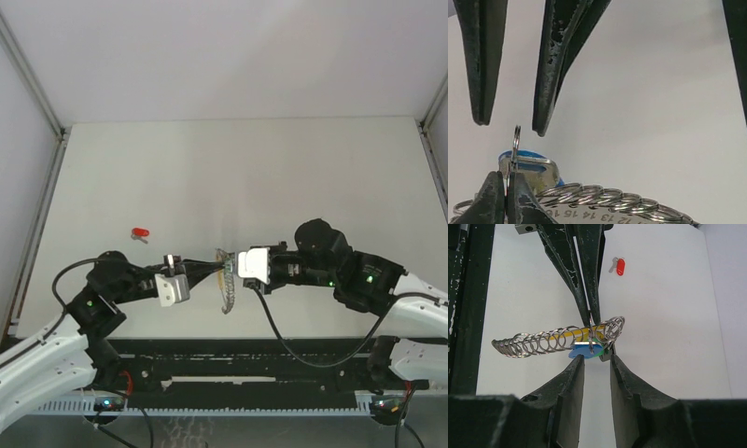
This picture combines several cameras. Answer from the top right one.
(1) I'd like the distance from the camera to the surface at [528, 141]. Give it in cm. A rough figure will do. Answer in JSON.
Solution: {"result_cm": 50}
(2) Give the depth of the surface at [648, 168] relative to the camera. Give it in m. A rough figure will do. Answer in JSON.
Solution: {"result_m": 0.41}
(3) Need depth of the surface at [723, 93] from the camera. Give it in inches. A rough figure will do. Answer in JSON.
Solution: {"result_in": 17}
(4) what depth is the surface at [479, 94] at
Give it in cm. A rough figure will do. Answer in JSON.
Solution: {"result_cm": 15}
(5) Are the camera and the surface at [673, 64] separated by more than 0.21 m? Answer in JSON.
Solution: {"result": true}
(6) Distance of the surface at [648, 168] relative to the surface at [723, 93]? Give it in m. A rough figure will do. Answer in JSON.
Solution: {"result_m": 0.11}
